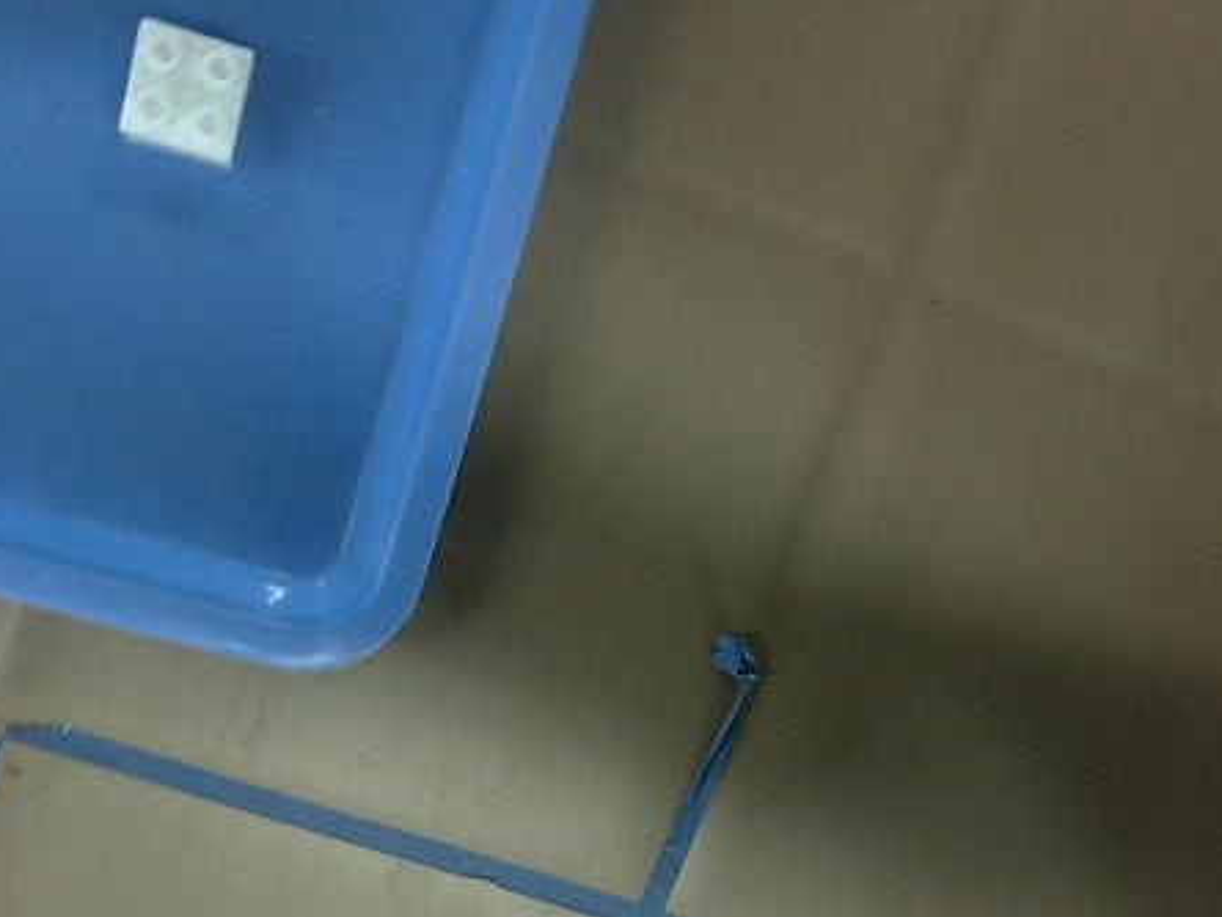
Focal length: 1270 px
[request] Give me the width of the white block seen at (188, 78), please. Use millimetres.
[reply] Approx. 34 millimetres
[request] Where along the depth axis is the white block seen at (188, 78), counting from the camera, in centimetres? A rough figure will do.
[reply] Approx. 37 centimetres
